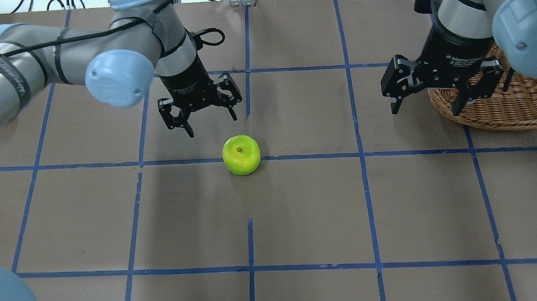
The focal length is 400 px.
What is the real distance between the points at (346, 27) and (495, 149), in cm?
45.2
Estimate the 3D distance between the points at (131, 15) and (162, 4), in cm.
5.2
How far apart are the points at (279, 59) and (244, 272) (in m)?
0.527
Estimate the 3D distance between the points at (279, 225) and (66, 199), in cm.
46.3
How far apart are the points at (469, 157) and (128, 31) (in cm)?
74.2
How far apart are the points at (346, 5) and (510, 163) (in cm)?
54.7
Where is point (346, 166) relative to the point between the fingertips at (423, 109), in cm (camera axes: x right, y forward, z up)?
-5.8, 23.8, -9.0
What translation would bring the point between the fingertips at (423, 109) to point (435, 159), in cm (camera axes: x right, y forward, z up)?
13.2, 23.4, -7.4
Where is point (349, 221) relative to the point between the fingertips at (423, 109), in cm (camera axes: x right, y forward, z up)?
-6.5, 18.9, -20.2
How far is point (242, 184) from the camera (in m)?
0.862
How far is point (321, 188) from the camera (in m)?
0.845
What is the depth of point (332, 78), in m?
0.956
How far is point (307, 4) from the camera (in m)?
1.056
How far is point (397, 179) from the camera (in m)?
0.845
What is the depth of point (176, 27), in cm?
58.9
